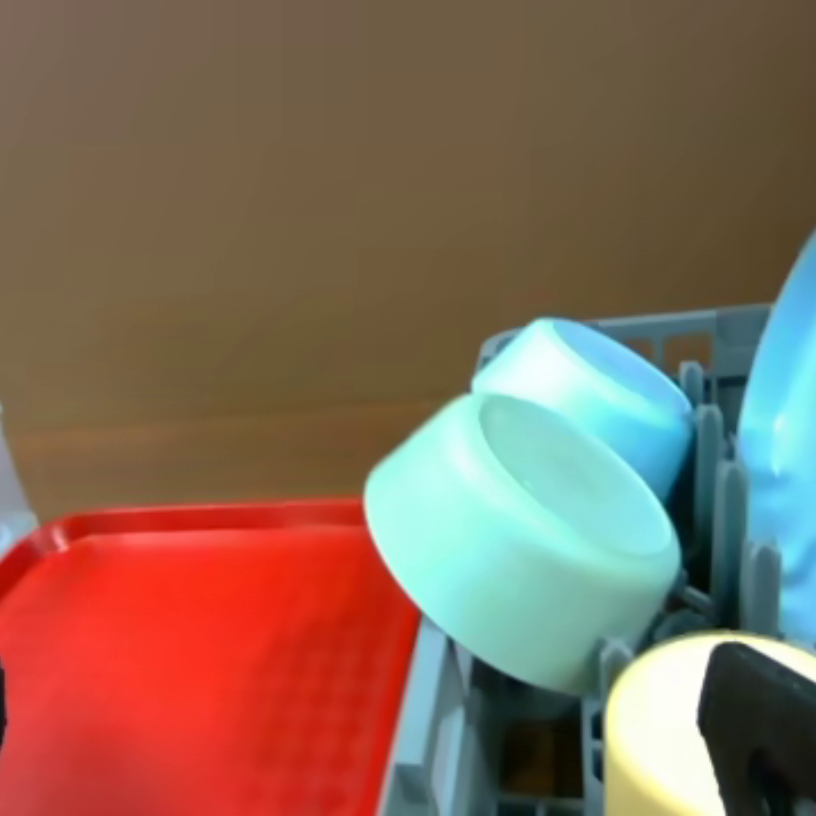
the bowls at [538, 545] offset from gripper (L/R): 5.6 centimetres right
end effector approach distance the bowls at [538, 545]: 11.4 centimetres
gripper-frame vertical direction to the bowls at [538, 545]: down
